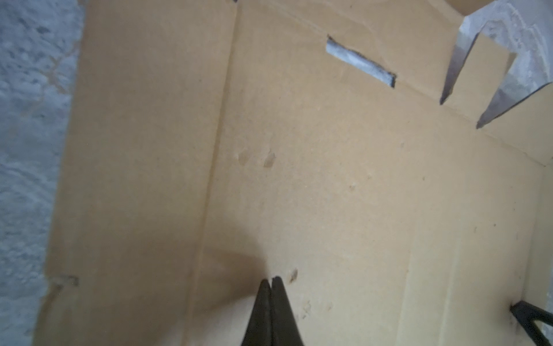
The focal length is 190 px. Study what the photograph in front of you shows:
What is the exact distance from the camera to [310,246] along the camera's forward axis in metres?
0.110

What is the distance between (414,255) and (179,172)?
159 mm

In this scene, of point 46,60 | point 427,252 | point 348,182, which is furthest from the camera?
point 427,252

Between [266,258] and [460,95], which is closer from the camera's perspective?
[266,258]

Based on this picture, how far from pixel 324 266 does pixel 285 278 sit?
0.024 m

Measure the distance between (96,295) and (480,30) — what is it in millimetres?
299

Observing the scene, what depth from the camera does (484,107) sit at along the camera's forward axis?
0.156 meters

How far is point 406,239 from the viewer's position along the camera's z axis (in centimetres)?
13.3

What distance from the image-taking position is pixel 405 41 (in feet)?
0.411

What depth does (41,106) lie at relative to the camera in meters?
0.071

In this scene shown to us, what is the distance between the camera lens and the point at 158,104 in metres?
0.083

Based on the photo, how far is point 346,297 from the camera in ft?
0.391

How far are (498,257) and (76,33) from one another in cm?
32.0

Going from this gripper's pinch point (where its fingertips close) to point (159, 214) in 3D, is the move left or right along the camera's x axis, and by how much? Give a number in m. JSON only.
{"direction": "left", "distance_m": 0.047}

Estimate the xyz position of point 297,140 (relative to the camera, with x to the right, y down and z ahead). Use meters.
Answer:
(0.014, -0.019, 0.104)

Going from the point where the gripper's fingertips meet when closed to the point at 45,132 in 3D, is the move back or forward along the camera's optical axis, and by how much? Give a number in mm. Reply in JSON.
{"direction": "back", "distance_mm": 22}

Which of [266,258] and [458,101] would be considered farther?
[458,101]

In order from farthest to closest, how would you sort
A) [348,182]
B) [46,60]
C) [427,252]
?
[427,252], [348,182], [46,60]

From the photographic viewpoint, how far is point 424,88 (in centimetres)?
13.4

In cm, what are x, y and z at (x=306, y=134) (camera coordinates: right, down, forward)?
(1.9, -2.2, 10.5)

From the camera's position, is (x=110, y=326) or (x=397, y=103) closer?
(x=110, y=326)

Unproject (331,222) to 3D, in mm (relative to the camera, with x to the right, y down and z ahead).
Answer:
(36, 24, 113)

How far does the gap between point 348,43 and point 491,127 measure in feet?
0.496

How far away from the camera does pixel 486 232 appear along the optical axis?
16.6 centimetres

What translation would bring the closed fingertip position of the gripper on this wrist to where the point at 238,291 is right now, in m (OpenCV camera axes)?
(-0.016, 0.003, 0.004)

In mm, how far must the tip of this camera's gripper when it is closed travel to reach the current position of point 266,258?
14

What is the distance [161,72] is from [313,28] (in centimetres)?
8.0
